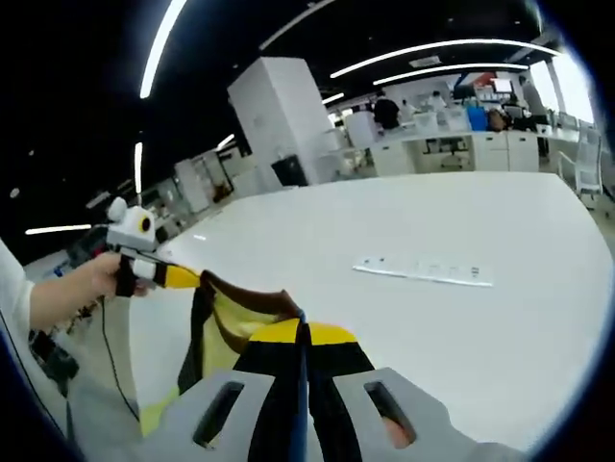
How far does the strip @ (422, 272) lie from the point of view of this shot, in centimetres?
32.6 cm.
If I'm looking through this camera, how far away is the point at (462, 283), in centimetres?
25.9 cm.
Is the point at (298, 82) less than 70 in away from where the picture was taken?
No.
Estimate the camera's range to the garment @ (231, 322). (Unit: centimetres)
16.8 cm.
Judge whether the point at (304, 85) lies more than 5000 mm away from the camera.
No.
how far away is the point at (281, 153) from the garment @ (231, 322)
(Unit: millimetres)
3016 mm.
